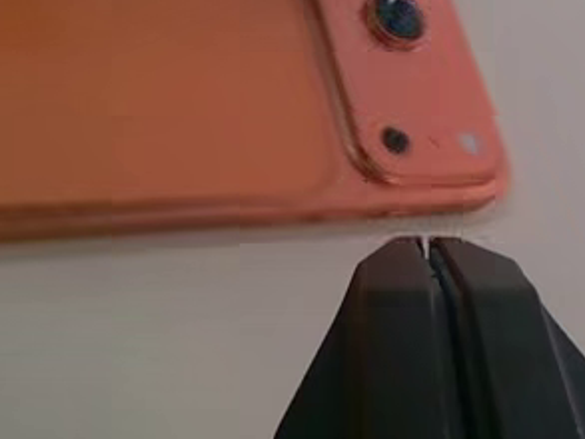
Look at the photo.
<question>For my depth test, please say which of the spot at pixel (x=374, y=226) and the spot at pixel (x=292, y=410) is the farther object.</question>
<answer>spot at pixel (x=374, y=226)</answer>
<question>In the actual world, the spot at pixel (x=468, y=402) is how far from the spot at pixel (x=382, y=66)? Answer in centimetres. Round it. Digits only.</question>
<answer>12</answer>
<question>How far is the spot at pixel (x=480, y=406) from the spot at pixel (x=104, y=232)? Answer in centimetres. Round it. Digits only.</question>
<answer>9</answer>
